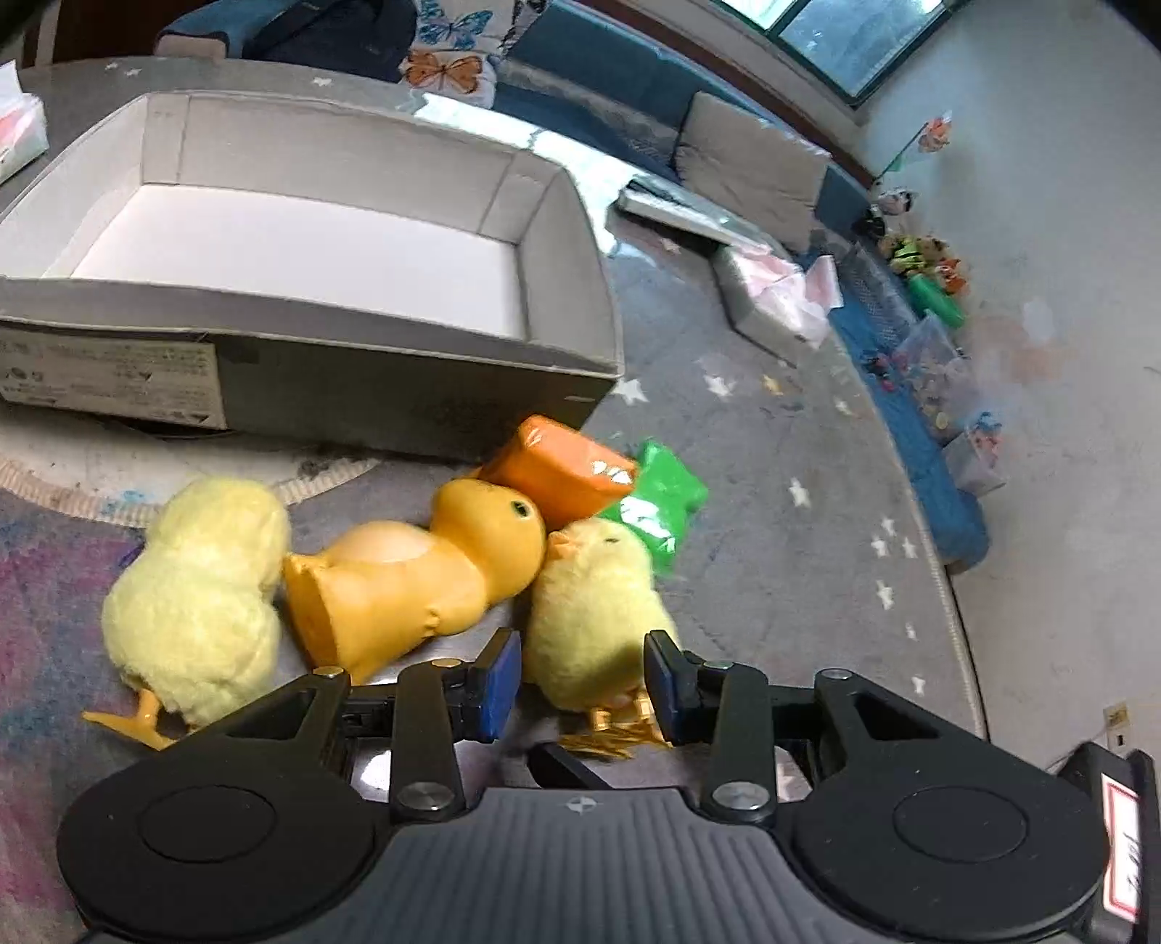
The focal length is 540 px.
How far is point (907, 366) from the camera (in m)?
1.61
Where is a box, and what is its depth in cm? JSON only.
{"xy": [255, 263], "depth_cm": 22.5}
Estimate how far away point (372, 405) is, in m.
0.18
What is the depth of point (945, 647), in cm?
39.6
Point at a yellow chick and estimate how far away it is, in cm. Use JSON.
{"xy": [594, 597], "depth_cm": 17.1}
